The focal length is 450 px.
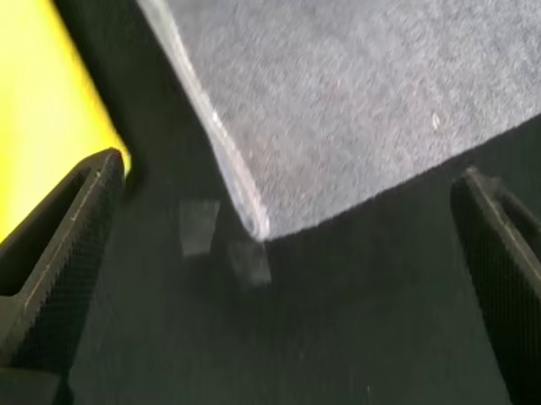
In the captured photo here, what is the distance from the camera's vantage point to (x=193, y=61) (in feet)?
0.689

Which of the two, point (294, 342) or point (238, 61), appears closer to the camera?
point (238, 61)

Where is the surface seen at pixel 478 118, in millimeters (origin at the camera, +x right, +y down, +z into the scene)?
(121, -49, 271)

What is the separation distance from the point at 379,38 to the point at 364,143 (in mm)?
58

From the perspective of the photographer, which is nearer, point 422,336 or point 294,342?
point 294,342

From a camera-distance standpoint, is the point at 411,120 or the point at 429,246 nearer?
the point at 411,120

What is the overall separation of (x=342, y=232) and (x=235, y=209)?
66mm

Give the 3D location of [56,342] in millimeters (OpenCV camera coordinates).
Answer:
(-41, 27, 82)

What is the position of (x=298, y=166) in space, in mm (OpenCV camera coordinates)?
(14, -18, 232)

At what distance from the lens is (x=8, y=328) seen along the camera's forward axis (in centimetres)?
6.8

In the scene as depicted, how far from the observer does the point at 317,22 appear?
0.238 meters

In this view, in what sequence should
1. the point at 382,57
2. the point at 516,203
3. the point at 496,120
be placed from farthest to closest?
1. the point at 496,120
2. the point at 382,57
3. the point at 516,203

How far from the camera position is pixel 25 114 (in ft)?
0.539

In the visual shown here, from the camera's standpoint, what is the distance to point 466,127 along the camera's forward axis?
10.60 inches

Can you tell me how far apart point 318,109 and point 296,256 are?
81mm

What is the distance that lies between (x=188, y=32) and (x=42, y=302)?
16.9 centimetres

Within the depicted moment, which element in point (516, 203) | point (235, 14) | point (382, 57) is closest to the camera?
point (516, 203)

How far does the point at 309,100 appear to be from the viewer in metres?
0.236

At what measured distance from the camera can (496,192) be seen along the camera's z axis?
0.111 m

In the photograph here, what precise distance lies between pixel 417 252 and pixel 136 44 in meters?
0.198

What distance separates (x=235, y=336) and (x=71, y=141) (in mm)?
134

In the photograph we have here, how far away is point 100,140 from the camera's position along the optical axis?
18.2 cm

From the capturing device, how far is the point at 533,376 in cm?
8.7
